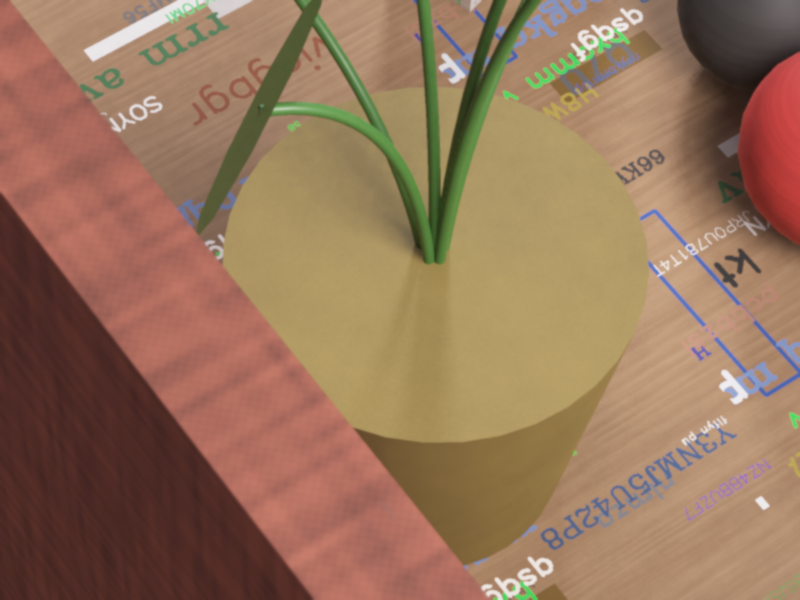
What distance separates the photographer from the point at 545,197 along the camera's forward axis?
101.3 cm

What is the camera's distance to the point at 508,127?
3.374 feet

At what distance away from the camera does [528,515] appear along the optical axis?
41.94 inches

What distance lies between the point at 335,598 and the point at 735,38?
0.745m

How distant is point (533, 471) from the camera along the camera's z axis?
1.015 meters

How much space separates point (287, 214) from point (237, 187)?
15.8 centimetres

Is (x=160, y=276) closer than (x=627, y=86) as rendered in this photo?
Yes

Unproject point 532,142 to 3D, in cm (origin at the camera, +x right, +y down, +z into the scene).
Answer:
(4.4, -5.2, 102.5)

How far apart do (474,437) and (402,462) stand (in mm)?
29

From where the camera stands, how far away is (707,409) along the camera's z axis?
1115 millimetres

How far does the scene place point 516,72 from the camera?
119.5cm

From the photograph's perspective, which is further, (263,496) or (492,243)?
(492,243)

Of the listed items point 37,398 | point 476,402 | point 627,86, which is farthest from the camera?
point 627,86

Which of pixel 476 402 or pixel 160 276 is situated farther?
pixel 476 402

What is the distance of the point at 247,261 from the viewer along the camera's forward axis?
997mm

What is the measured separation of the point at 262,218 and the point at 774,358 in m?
0.223

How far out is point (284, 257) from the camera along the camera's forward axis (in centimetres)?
99.8

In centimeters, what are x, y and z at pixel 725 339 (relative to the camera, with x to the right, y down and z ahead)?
(11.9, 1.4, 113.2)

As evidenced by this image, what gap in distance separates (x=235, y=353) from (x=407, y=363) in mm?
530

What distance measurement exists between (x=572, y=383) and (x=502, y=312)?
0.111 feet

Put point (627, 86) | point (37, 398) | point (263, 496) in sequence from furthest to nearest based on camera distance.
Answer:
point (627, 86)
point (37, 398)
point (263, 496)

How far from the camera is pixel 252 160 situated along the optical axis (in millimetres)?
1170

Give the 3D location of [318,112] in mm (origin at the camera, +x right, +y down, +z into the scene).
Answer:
(-24, -55, 916)
